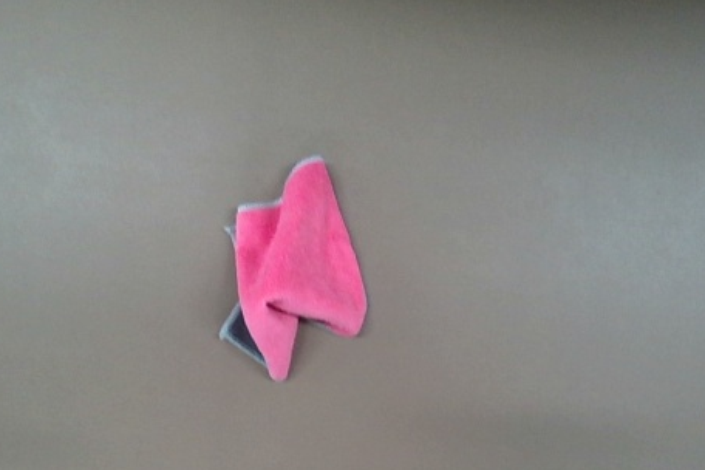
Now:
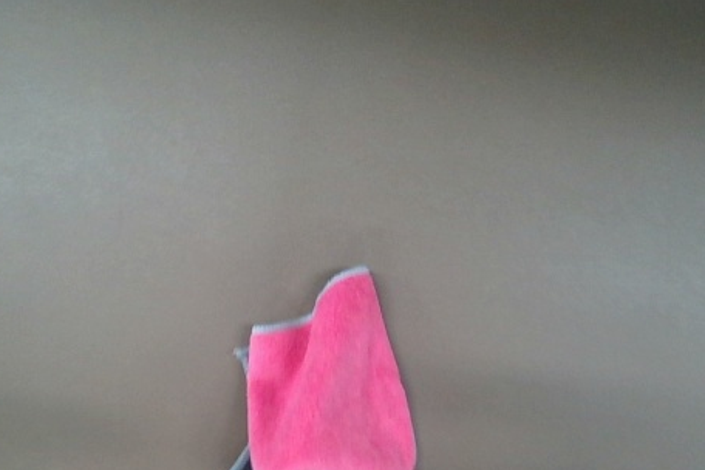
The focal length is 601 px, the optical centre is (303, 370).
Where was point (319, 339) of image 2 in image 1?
[287, 208]
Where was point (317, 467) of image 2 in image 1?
[288, 295]
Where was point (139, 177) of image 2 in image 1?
[148, 96]
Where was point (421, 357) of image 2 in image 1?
[366, 227]
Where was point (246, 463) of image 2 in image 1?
[238, 314]
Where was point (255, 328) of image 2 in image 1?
[240, 207]
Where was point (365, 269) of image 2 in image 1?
[320, 158]
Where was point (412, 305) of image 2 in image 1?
[356, 186]
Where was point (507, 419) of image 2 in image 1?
[434, 272]
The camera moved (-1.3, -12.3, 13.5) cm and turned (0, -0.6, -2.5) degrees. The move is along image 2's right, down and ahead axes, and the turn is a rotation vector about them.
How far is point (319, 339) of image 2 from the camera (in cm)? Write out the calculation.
Match in image 1: (287, 208)
Lens distortion: small
Corrected for the turn = (287, 208) rotated by (0, 0.6, 2.5) degrees = (300, 208)
Parallax in y = 208 - 339 = -131 px
Pixels from centre = 208 - 370 = -162 px
Depth = (focal length * move down - pixels from centre * move ahead) / parallax = (601 * (-12.3) - (-162) * 13.5) / (-131) = (-7392.3 - (-2187)) / (-131) = -5205.3 / (-131) = 39.7 cm
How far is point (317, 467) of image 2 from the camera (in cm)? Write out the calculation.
Match in image 1: (288, 295)
Lens distortion: small
Corrected for the turn = (288, 295) rotated by (0, 0.6, 2.5) degrees = (298, 295)
Parallax in y = 295 - 467 = -172 px
Pixels from centre = 295 - 370 = -75 px
Depth = (focal length * move down - pixels from centre * move ahead) / parallax = (601 * (-12.3) - (-75) * 13.5) / (-172) = (-7392.3 - (-1012.5)) / (-172) = -6379.8 / (-172) = 37.1 cm
